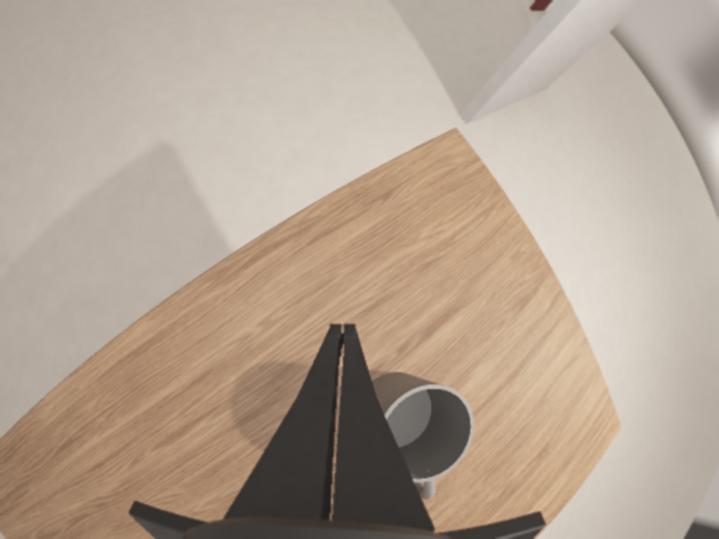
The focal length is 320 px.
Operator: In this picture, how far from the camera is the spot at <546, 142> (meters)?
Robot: Looking through the camera, the spot at <546, 142> is about 1.28 meters away.
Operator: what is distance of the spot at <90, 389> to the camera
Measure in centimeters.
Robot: Along the camera's viewing axis, the spot at <90, 389> is 22 centimeters out.
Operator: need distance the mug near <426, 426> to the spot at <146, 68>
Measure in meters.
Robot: The direct distance between the mug near <426, 426> and the spot at <146, 68> works out to 1.50 meters.
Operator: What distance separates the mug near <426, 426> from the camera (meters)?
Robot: The estimated depth of the mug near <426, 426> from the camera is 0.29 meters.
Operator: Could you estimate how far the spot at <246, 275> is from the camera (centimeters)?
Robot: The estimated depth of the spot at <246, 275> from the camera is 28 centimeters.
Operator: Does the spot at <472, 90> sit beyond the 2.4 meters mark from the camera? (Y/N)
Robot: N
